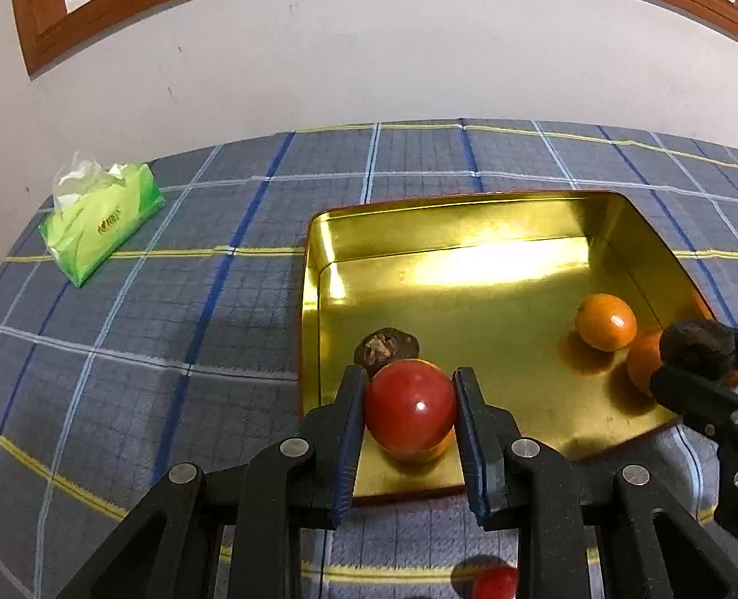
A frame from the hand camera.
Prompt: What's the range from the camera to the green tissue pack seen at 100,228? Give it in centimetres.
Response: 28.8

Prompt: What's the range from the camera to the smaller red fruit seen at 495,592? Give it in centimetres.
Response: 11.3

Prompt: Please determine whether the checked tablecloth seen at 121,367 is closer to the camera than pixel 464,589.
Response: no

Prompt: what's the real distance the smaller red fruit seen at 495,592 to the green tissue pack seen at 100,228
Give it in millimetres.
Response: 402

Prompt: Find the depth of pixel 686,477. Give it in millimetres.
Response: 139

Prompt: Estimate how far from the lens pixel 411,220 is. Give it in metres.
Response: 0.247

